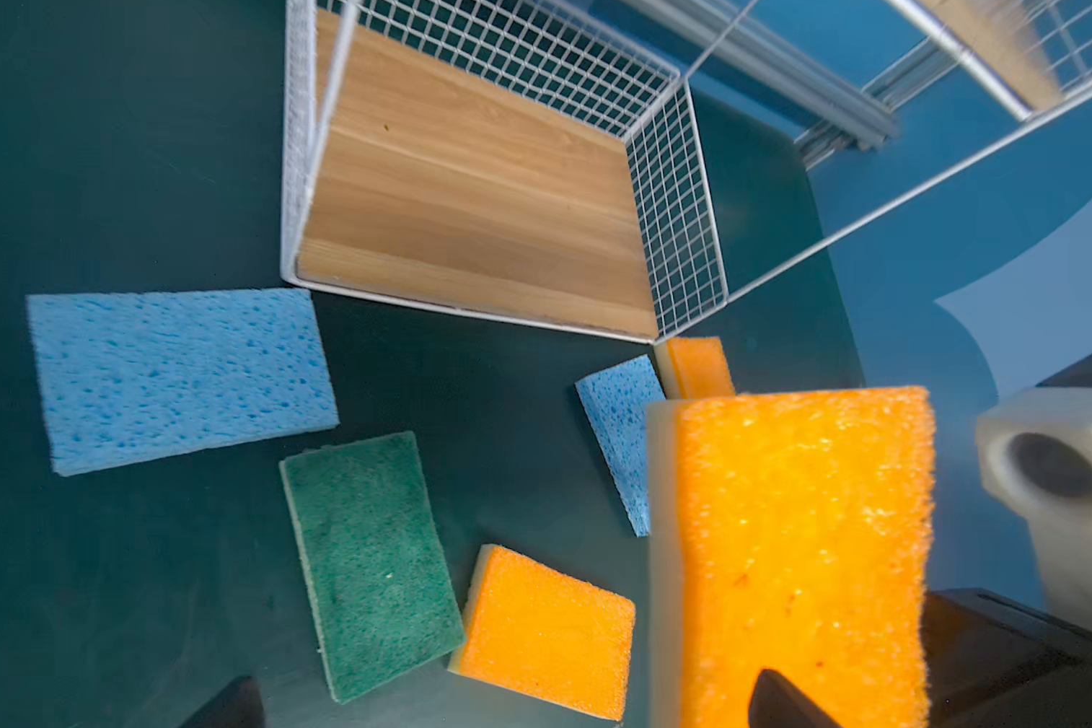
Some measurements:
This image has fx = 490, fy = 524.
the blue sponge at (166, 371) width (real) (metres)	0.073
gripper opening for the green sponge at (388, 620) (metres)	0.068
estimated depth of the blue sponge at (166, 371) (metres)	0.227
